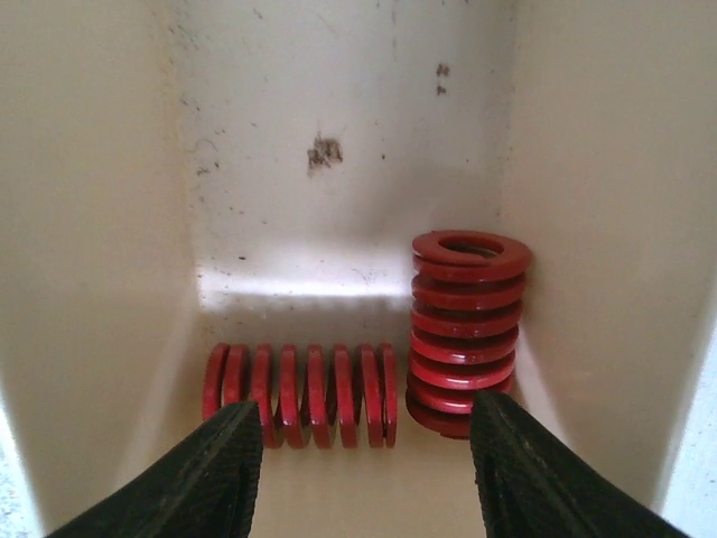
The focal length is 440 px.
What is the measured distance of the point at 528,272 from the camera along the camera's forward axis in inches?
4.82

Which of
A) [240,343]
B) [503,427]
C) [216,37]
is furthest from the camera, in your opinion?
[240,343]

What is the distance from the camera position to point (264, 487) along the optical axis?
0.417 feet

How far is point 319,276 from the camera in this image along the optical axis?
0.435ft

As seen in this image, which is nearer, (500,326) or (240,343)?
(500,326)

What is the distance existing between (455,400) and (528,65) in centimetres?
9.2

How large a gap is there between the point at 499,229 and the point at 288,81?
7.4cm

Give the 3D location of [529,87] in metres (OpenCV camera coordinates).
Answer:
(0.046, -0.047, 0.114)

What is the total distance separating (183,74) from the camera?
0.114 meters

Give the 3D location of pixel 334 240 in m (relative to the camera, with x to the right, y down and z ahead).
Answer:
(-0.006, -0.008, 0.129)

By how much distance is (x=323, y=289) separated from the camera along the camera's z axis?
134 mm

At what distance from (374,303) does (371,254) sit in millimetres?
16

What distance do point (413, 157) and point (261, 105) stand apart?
0.145 ft

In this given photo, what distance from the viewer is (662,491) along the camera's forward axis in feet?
0.278

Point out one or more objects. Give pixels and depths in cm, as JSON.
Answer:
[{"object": "bin", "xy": [336, 168], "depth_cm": 12.3}, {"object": "red spring", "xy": [300, 395], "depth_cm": 12.7}]

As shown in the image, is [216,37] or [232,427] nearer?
[232,427]

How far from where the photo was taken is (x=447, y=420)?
12.2 cm

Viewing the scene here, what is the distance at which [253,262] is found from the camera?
0.429 feet
